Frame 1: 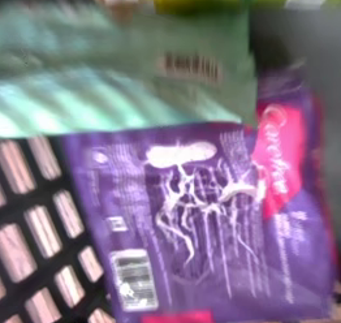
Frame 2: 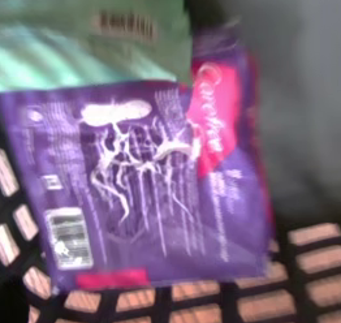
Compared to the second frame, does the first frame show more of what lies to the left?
yes
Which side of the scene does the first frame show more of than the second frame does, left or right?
left
